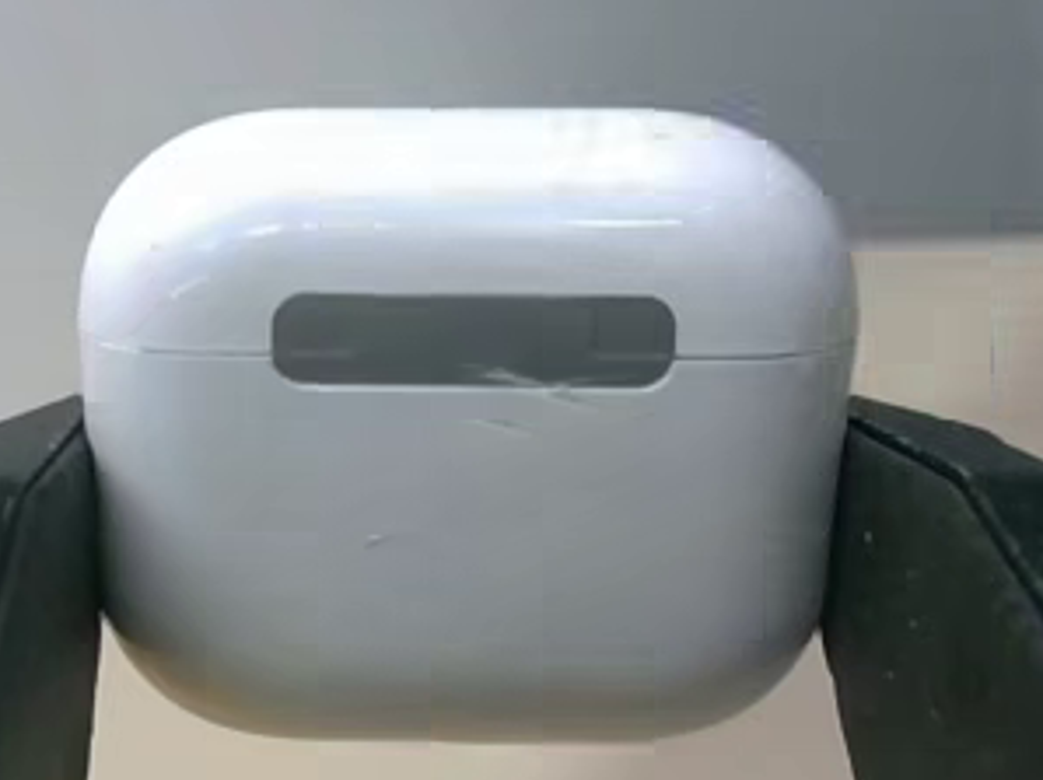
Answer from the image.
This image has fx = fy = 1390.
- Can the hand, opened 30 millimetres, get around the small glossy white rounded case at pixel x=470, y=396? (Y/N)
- N
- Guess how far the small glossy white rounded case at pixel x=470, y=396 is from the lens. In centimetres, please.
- Around 8.4 centimetres
